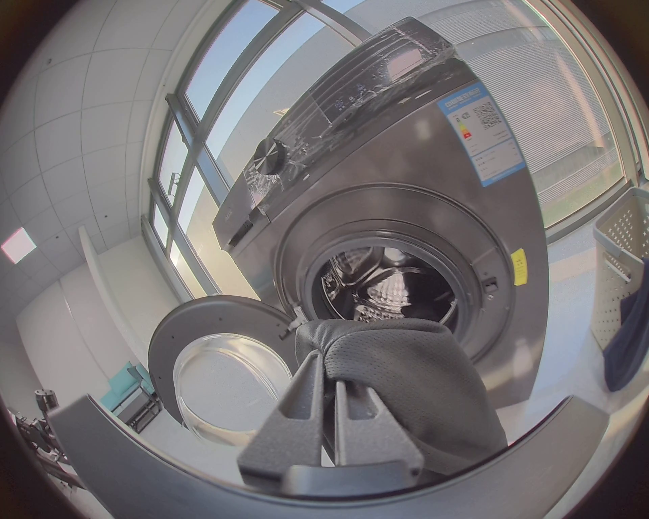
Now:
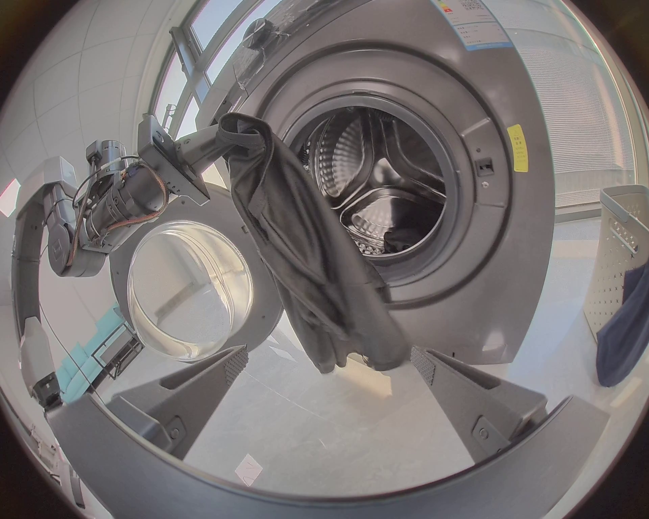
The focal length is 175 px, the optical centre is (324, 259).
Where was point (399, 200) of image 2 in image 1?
[410, 274]
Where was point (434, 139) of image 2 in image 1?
[448, 271]
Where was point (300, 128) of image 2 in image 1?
[327, 259]
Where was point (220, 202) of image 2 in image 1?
[255, 316]
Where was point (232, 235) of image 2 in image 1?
[271, 343]
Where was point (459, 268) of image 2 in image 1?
[472, 352]
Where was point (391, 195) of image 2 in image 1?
[403, 271]
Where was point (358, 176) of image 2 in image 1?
[370, 257]
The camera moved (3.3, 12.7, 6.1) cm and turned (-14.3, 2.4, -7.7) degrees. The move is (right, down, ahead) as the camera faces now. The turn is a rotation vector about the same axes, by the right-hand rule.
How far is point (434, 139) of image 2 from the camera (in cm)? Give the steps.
Same point in image 1: (448, 271)
Lens distortion: too large to triangulate
Depth ≈ 16.1 cm
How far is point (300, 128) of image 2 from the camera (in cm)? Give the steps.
Same point in image 1: (327, 259)
Lens distortion: too large to triangulate
Depth ≈ 23.0 cm
